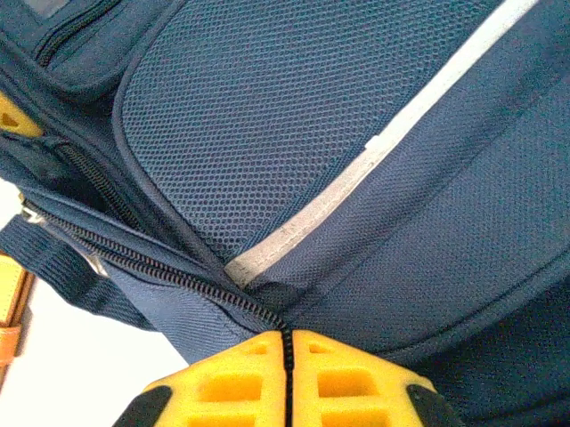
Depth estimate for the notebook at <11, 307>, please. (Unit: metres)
0.211 m

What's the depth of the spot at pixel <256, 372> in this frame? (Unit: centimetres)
7.0 cm

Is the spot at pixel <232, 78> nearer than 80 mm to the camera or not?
no

